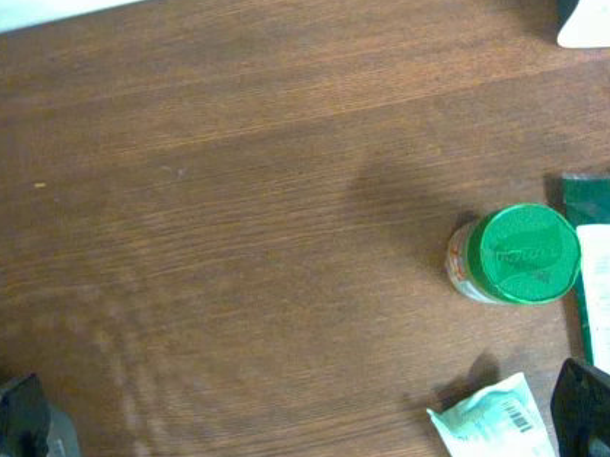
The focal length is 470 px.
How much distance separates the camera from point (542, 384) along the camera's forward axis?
0.380 m

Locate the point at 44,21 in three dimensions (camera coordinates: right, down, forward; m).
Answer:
(-0.245, -0.195, 0.433)

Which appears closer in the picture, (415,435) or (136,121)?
(415,435)

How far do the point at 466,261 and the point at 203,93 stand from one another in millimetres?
264

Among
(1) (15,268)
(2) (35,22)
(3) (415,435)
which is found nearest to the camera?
(3) (415,435)

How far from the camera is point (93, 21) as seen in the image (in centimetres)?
43.2

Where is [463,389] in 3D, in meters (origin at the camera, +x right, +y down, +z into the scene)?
(0.127, 0.129, 0.380)

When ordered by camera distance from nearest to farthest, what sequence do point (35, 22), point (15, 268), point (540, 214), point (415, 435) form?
point (540, 214) → point (415, 435) → point (15, 268) → point (35, 22)

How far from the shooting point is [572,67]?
41.6cm

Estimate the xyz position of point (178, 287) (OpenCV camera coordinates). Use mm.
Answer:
(-107, 50, 396)

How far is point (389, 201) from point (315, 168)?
6.9 cm

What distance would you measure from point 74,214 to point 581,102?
1.475 ft

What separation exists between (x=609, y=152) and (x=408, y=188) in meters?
0.172

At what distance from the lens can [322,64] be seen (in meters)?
0.421

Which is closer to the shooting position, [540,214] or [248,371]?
[540,214]

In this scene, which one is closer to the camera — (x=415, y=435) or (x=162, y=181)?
(x=415, y=435)

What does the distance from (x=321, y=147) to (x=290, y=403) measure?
8.48 inches

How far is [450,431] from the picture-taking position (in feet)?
1.165

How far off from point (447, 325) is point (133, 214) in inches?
11.06

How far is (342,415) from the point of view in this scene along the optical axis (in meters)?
0.379

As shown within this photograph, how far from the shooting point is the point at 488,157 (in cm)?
40.7

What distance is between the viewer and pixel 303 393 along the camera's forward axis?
38.2 centimetres

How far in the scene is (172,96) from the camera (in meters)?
0.420
